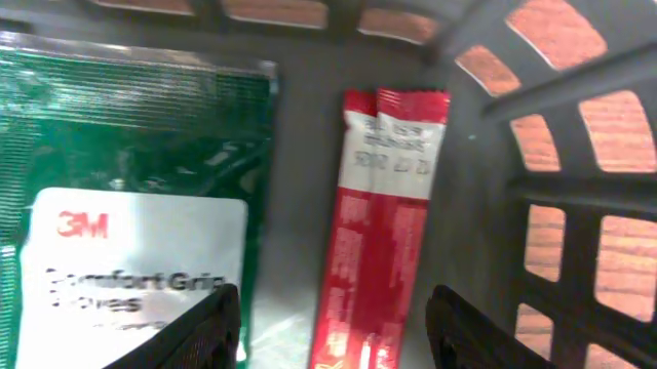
Would moving the green glove packet at <133, 205> a bit to the right, as the camera sees it, bring it sideways closer to the red stick packet at <385, 205>? Answer: yes
Should a stitched panorama frame go on the right or left edge to reveal more space on the side of the gripper opposite the green glove packet at <133, 205>? Answer: right
